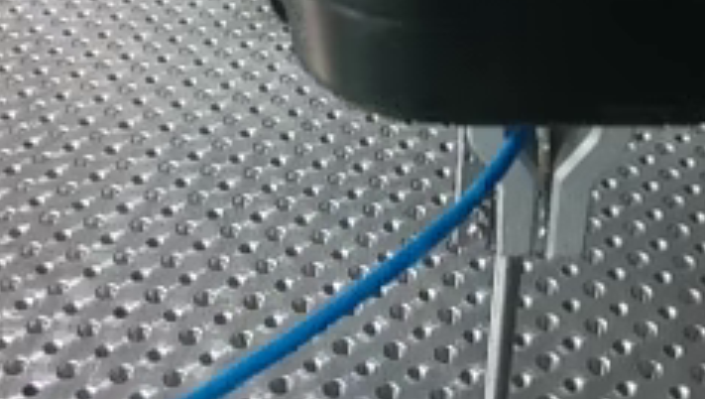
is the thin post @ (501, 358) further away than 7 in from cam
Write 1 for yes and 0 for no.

1

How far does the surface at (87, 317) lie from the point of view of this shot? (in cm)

Around 37.7 cm

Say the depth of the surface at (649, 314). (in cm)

Around 35.9 cm

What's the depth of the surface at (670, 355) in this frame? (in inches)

Around 13.7 in

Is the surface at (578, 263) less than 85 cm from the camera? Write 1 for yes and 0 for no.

1

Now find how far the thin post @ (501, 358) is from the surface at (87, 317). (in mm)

Around 178 mm

